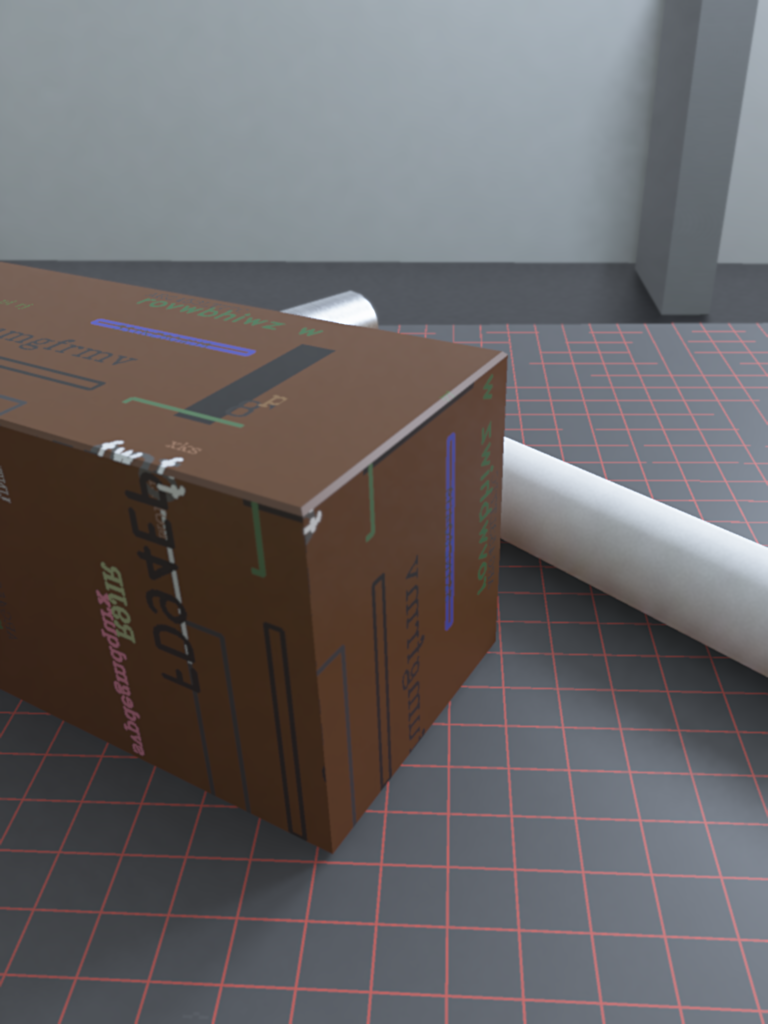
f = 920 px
Prompt: How far does the spot at pixel (6, 305) lie from the point of view of this shot in centimeters?
Response: Approximately 21 centimetres.

Prompt: Could you work out the distance between the spot at pixel (339, 839) and the spot at pixel (386, 714) in centimeters?
Response: It comes to 2 centimetres.

Prompt: Find the depth of the spot at pixel (339, 839). Measure in centimeters.
Response: Around 16 centimetres.

Prompt: What is the direct line distance between the spot at pixel (362, 736) and the spot at pixel (222, 540) in centimeters?
Response: Approximately 5 centimetres.

Prompt: Is the spot at pixel (151, 655) nearer the camera than the spot at pixel (753, 117), or is it the reverse?
Response: The spot at pixel (151, 655) sits closer.

